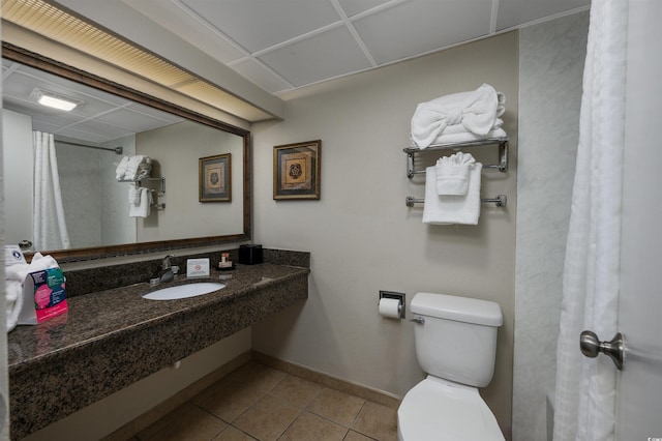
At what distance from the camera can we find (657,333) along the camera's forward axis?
50 cm

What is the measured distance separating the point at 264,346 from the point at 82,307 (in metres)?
1.42

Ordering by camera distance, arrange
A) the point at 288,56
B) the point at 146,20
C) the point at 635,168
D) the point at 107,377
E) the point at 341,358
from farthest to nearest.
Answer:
the point at 341,358, the point at 288,56, the point at 146,20, the point at 107,377, the point at 635,168

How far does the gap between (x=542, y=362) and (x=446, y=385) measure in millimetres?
510

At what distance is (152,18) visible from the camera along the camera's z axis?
1348 millimetres

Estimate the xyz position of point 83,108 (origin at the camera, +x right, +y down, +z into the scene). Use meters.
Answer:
(-1.25, -0.57, 1.39)

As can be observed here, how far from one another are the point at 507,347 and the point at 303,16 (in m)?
2.01

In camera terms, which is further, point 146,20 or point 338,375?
point 338,375

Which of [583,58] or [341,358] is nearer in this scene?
[583,58]

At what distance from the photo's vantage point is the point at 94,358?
938 millimetres

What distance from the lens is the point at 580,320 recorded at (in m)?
0.82

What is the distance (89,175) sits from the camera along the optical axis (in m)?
1.42

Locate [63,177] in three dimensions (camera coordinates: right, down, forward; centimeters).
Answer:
(-129, -21, 133)

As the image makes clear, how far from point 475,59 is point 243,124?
1711 millimetres

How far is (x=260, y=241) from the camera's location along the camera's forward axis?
2344mm

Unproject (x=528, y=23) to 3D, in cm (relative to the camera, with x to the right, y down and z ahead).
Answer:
(100, -100, 139)

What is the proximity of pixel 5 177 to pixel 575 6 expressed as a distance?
2684 millimetres

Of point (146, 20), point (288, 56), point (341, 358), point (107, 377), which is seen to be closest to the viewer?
point (107, 377)

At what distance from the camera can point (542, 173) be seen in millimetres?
1398

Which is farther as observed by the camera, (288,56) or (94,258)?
(288,56)

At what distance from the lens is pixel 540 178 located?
1402 millimetres

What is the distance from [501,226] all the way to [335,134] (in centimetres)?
120

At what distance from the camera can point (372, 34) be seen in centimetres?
147
